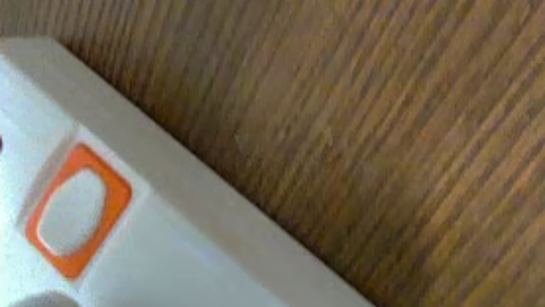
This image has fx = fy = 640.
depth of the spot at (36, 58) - 13.2 cm.
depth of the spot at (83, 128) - 11.9 cm.
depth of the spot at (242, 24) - 12.0 cm.
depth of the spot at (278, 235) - 11.8 cm.
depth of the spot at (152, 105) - 13.5 cm.
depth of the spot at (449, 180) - 10.4 cm.
